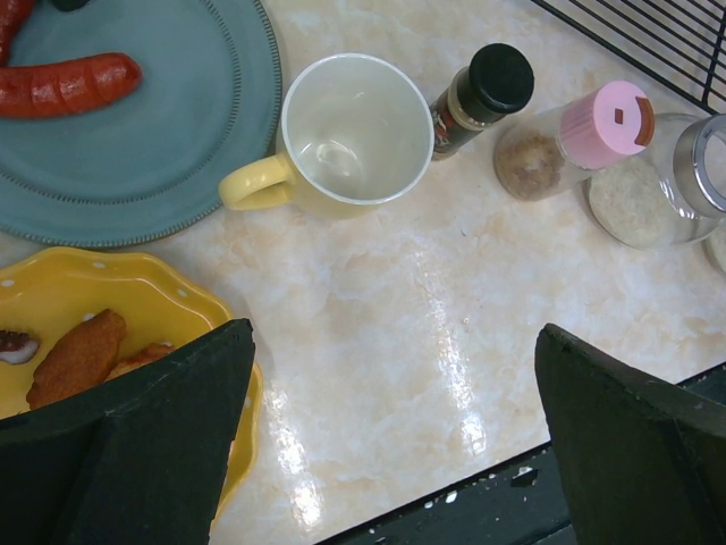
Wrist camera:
Prompt: Given the point at <116, 286> and the point at <390, 345>, return the one closer to the camera.
Response: the point at <116, 286>

Prompt: For the log: distance between the point at <390, 345> and the point at <683, 63> in cm?
Response: about 38.3 cm

Prompt: how far away is the point at <711, 219> from the point at <277, 187>
Answer in cm.
Response: about 29.4 cm

Prompt: Let me know the depth of the point at <509, 84>. Answer in cm.
Response: about 27.3 cm

Prompt: camera to the point at <683, 63> distance pls
Answer in cm.
Response: about 43.8 cm

Prompt: what's the real distance the point at <116, 286> to the point at <345, 386>
Answer in cm.
Response: about 16.1 cm

